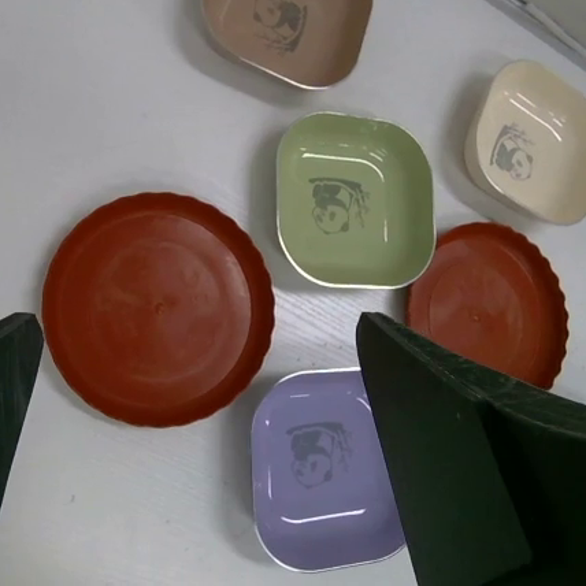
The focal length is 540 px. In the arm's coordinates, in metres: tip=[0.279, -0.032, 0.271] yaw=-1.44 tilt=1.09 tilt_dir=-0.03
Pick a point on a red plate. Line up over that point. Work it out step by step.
Red plate: at (160, 299)
Where the gripper would land: (112, 347)
Offset right in the image ≈ 0.036 m
Offset up in the image ≈ 0.036 m
Image right, in the arm's axes = (cos(yaw), sin(yaw)) = (cos(-1.44), sin(-1.44)) = (0.130, -0.991)
Image up, in the arm's axes = (-sin(yaw), cos(yaw)) = (0.991, 0.130)
Move = offset right * image right + offset up * image up = 0.036 * (0.130, -0.991) + 0.036 * (0.991, 0.130) = (0.040, -0.031) m
Goal = tip + move = (0.279, -0.032) + (0.040, -0.031) = (0.319, -0.063) m
Distance to move = sqrt(0.040^2 + (-0.031)^2) = 0.051 m
Lined up before the move (within 0.02 m)? 0.051 >= 0.02, so no
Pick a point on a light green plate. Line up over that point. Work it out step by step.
Light green plate: at (355, 178)
Where the gripper would land: (112, 347)
Offset right in the image ≈ 0.207 m
Offset up in the image ≈ 0.145 m
Image right, in the arm's axes = (cos(yaw), sin(yaw)) = (cos(-1.44), sin(-1.44)) = (0.130, -0.991)
Image up, in the arm's axes = (-sin(yaw), cos(yaw)) = (0.991, 0.130)
Move = offset right * image right + offset up * image up = 0.207 * (0.130, -0.991) + 0.145 * (0.991, 0.130) = (0.171, -0.186) m
Goal = tip + move = (0.279, -0.032) + (0.171, -0.186) = (0.450, -0.218) m
Distance to move = sqrt(0.171^2 + (-0.186)^2) = 0.253 m
Lined up before the move (within 0.02 m)? 0.253 >= 0.02, so no
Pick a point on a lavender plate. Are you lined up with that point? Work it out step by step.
Lavender plate: at (325, 504)
Where the gripper would land: (112, 347)
Offset right in the image ≈ 0.169 m
Offset up in the image ≈ -0.125 m
Image right, in the arm's axes = (cos(yaw), sin(yaw)) = (cos(-1.44), sin(-1.44)) = (0.130, -0.991)
Image up, in the arm's axes = (-sin(yaw), cos(yaw)) = (0.991, 0.130)
Move = offset right * image right + offset up * image up = 0.169 * (0.130, -0.991) + (-0.125) * (0.991, 0.130) = (-0.102, -0.184) m
Goal = tip + move = (0.279, -0.032) + (-0.102, -0.184) = (0.177, -0.216) m
Distance to move = sqrt((-0.102)^2 + (-0.184)^2) = 0.210 m
Lined up (within 0.02 m)? 0.210 >= 0.02, so no
